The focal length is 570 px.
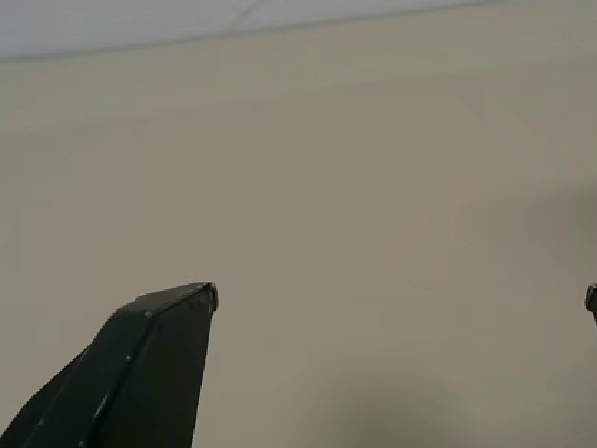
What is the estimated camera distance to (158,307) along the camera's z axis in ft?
0.263

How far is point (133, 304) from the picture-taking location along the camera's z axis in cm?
8.3

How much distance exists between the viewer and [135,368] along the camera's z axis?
0.225 feet

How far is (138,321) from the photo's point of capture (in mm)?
76

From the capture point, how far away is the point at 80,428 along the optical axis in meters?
0.061

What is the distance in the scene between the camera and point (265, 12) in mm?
496

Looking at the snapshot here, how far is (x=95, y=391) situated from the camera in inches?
2.55

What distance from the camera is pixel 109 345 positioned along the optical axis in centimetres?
7.1
